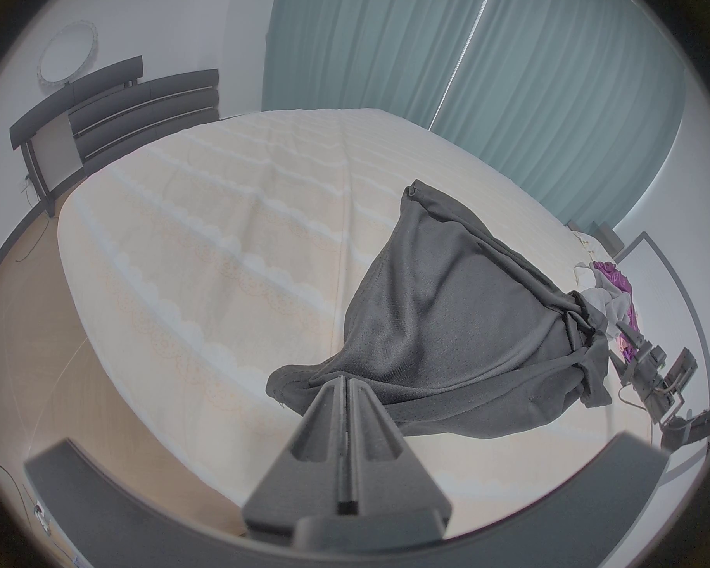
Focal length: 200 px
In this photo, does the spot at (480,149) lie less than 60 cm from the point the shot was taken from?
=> No
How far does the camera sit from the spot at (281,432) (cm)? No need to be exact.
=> 10 cm
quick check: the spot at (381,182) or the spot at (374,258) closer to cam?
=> The spot at (374,258)
